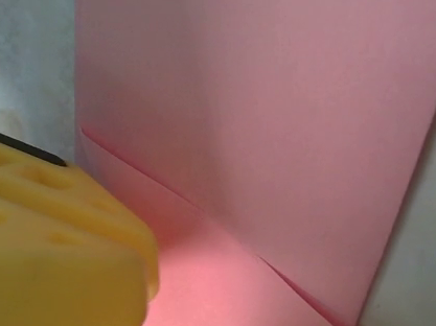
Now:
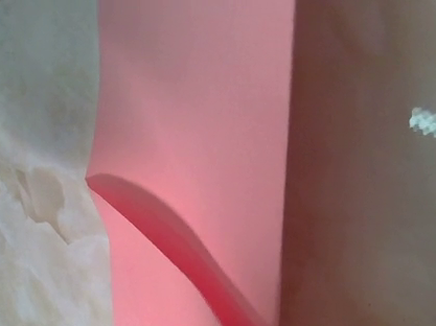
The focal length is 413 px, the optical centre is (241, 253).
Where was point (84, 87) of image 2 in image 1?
[43, 12]
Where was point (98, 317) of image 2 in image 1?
hidden
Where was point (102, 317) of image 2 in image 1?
hidden
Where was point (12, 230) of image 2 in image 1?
out of view
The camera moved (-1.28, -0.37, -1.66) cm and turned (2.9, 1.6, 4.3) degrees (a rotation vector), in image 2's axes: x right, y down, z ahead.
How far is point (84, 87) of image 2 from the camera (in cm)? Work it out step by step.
In image 1: (43, 12)
Lens distortion: small
Corrected for the turn = (43, 12) rotated by (-2.9, -1.6, -4.3) degrees = (18, 52)
Disparity in x = 18 - 84 = -66 px
Pixels from centre = 18 - 241 = -223 px
Depth = (focal length * move right - pixels from centre * move ahead) / disparity = (413 * (-1.28) - (-223) * (-1.66)) / (-66) = (-528.64 - 370.18) / (-66) = -898.82 / (-66) = 13.6 cm
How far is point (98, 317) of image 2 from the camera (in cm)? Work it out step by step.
In image 1: hidden, so can't triangulate
Depth ≈ 16.2 cm
